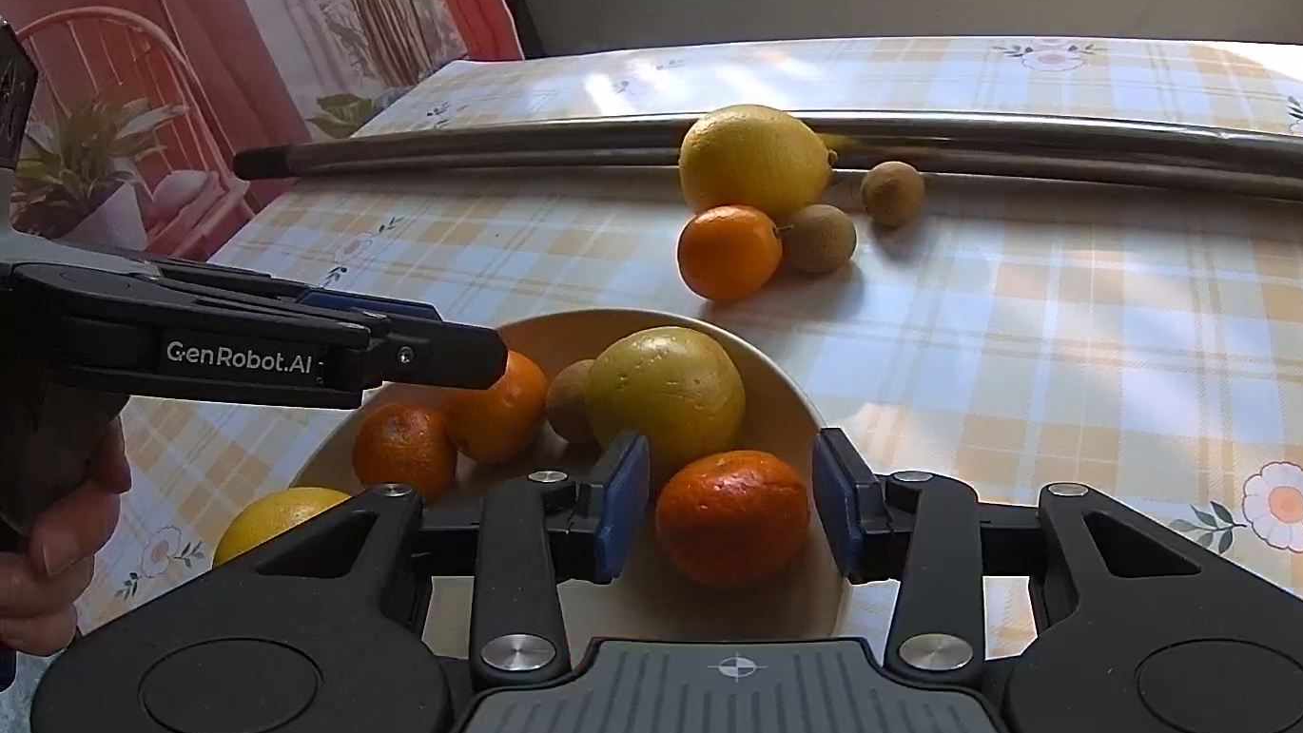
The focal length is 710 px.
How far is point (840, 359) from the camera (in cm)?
24.6
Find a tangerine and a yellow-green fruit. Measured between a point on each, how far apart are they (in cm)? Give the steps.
Tangerine: at (733, 518), depth ≈ 13.7 cm
Yellow-green fruit: at (667, 395), depth ≈ 19.2 cm
Gap in the image plane ≈ 2.4 cm
Depth gap = 19.2 − 13.7 = 5.5 cm
Total distance = √(gap in the image plane² + depth gap²) = √(2.4² + 5.5²) = 6.0 cm
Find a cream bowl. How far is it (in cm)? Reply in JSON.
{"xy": [790, 404], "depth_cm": 19.9}
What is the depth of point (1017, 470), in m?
0.191
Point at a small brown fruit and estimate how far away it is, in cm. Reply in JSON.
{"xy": [569, 399], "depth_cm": 22.3}
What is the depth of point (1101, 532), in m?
0.079
